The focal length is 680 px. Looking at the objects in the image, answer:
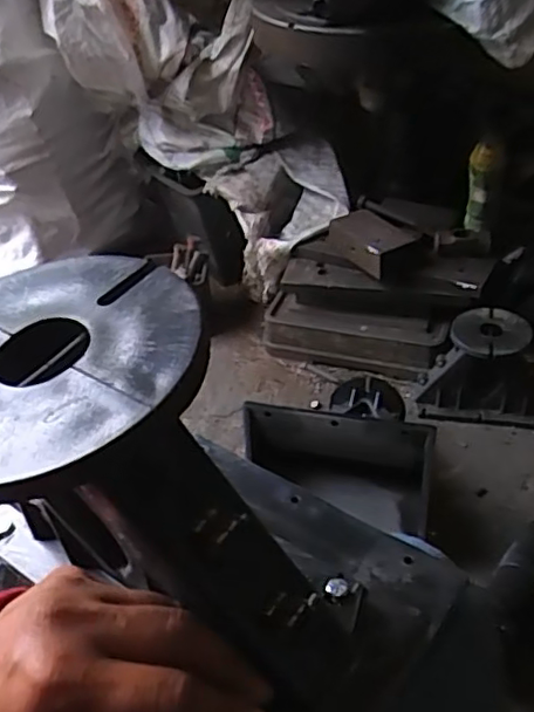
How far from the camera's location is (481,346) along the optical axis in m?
1.038

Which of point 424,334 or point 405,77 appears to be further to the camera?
point 424,334

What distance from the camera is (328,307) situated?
4.110ft

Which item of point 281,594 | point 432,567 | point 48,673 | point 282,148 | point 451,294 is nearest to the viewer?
point 48,673

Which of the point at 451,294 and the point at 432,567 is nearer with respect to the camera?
the point at 432,567

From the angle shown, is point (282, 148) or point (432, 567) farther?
point (282, 148)

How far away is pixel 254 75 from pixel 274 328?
1.516 feet

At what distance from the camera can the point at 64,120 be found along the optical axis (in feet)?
4.273

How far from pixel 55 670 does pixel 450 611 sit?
233 mm

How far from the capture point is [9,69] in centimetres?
120.5

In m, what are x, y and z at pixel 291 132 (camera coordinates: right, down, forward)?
(0.049, -0.444, 1.380)

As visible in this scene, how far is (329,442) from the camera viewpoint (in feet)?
2.854

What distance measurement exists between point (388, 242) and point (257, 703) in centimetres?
97.6

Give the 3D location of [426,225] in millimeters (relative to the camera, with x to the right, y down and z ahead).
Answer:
(295, -240, 1255)

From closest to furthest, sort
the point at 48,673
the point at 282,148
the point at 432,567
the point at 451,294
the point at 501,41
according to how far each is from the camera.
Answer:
1. the point at 48,673
2. the point at 432,567
3. the point at 501,41
4. the point at 451,294
5. the point at 282,148

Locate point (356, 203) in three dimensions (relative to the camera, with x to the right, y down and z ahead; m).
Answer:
(0.171, -0.290, 1.303)

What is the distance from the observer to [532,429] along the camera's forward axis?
1084mm

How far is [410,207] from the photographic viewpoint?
1309 mm

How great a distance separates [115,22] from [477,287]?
29.61 inches

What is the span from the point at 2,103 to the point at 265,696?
1.222 metres

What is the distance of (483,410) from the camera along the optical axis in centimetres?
111.3

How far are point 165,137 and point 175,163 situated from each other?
0.164ft

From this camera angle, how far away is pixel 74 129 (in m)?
1.331
